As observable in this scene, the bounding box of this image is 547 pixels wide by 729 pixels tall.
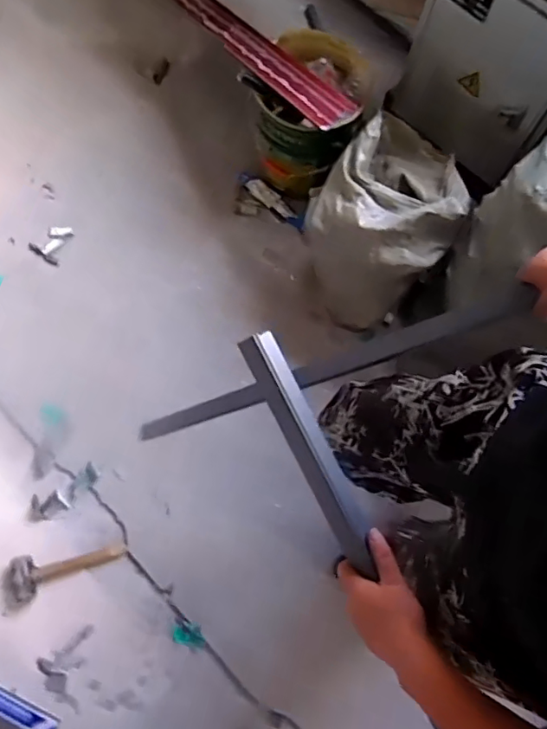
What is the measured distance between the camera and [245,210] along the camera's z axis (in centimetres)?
168.4

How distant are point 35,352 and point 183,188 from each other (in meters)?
0.674

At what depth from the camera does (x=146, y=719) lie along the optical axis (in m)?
1.255

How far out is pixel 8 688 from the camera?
48.73 inches

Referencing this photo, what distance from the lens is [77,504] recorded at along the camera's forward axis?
1.390 m

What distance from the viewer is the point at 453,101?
1425 millimetres

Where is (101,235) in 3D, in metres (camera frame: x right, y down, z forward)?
(-0.519, -0.391, 1.646)

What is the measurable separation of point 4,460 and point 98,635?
50.9 centimetres

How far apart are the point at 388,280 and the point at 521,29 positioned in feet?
2.047

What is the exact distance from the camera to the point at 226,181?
1718mm

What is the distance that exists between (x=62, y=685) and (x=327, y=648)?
2.091 ft

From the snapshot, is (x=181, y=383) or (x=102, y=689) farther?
(x=181, y=383)

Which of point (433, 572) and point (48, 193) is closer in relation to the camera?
point (433, 572)

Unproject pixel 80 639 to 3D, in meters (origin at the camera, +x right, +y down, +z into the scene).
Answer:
(-0.460, 0.654, 1.295)

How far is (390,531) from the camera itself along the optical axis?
54.57 inches

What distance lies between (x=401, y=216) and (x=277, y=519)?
82.8 centimetres

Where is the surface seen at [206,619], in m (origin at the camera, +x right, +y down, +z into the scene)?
(-0.166, 0.631, 1.349)

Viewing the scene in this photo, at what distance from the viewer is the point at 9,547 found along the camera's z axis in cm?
135.8

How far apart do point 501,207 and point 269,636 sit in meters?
1.125

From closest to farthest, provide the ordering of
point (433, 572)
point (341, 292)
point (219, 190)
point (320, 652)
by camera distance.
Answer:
point (433, 572)
point (320, 652)
point (341, 292)
point (219, 190)

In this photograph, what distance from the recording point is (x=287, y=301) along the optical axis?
1.592 meters

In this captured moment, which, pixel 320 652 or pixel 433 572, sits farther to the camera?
pixel 320 652

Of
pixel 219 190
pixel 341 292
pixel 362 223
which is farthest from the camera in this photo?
pixel 219 190
